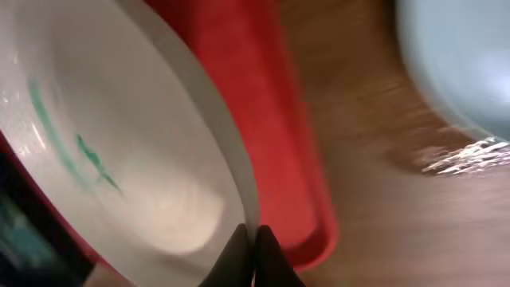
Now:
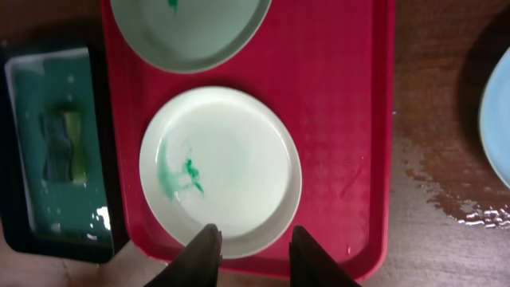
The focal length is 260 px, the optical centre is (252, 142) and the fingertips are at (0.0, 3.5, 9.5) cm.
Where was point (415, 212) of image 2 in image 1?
[366, 175]
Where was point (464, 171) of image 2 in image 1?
[408, 114]
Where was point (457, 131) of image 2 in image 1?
[389, 64]
